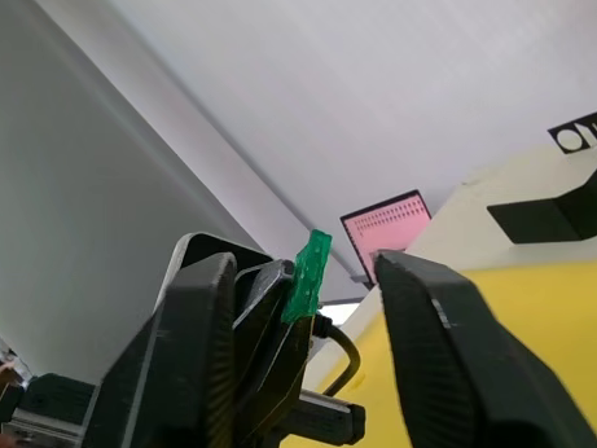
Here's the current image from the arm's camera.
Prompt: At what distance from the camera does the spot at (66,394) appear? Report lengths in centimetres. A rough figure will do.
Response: Roughly 14 centimetres.

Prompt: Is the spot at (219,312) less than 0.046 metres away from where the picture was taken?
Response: nope

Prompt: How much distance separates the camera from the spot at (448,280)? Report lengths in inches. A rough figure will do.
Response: Its depth is about 3 inches.

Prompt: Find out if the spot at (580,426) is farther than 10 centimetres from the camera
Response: nope

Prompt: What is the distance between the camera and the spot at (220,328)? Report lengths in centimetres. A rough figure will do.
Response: I'd say 7 centimetres.

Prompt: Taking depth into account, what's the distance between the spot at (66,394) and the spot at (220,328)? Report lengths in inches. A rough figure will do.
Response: About 4 inches.

